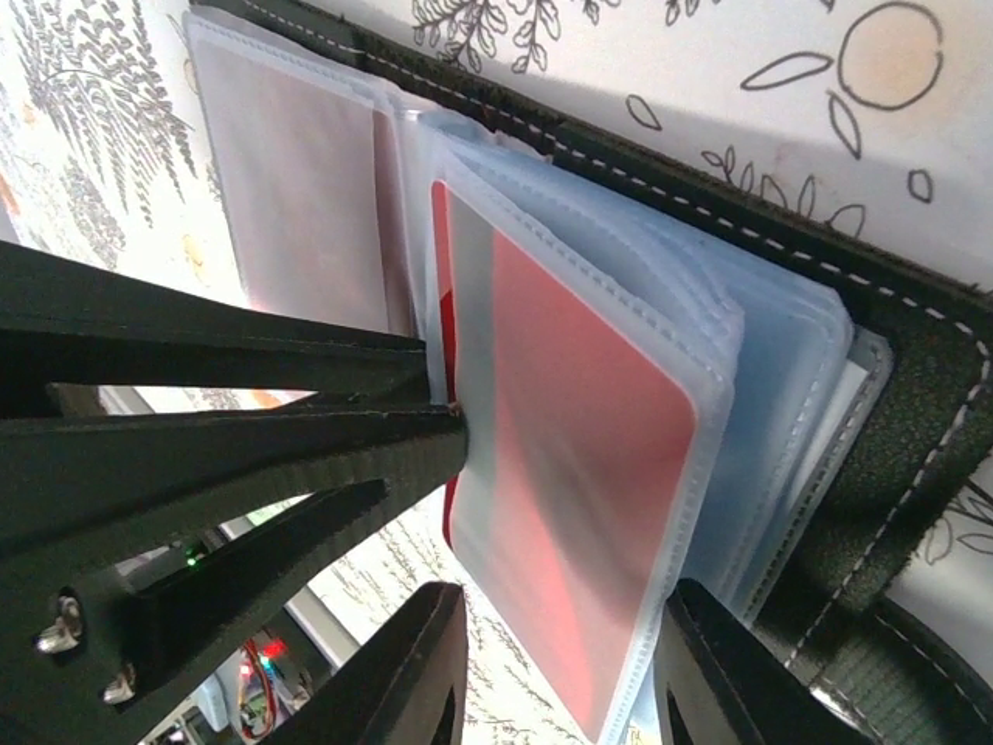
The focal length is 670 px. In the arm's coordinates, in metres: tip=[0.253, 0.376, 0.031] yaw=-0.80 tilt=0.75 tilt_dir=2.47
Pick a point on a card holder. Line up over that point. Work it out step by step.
Card holder: pixel (965, 345)
Where the gripper would land: (600, 587)
Error right in the picture: about 0.035 m
Error up in the picture: about 0.049 m
Picture right, in the arm's axes = (cos(yaw), sin(yaw)) = (cos(-0.80), sin(-0.80)) = (0.697, -0.717)
Picture up, in the arm's axes = (-sin(yaw), cos(yaw)) = (0.717, 0.697)
Move = error right * picture right + error up * picture up = 0.035 * (0.697, -0.717) + 0.049 * (0.717, 0.697) = (0.060, 0.009) m
Target = tip + move = (0.253, 0.376) + (0.060, 0.009) = (0.313, 0.385) m
Distance to move = sqrt(0.060^2 + 0.009^2) = 0.061 m
Already lined up (within 0.02 m)? 0.061 >= 0.02, so no
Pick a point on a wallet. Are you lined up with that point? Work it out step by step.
Wallet: pixel (759, 453)
Where the gripper would land: (600, 587)
Error right in the picture: about 0.019 m
Error up in the picture: about 0.031 m
Picture right, in the arm's axes = (cos(yaw), sin(yaw)) = (cos(-0.80), sin(-0.80)) = (0.697, -0.717)
Picture up, in the arm's axes = (-sin(yaw), cos(yaw)) = (0.717, 0.697)
Move = error right * picture right + error up * picture up = 0.019 * (0.697, -0.717) + 0.031 * (0.717, 0.697) = (0.035, 0.008) m
Target = tip + move = (0.253, 0.376) + (0.035, 0.008) = (0.288, 0.384) m
Distance to move = sqrt(0.035^2 + 0.008^2) = 0.036 m
Lined up (within 0.02 m)? 0.036 >= 0.02, so no
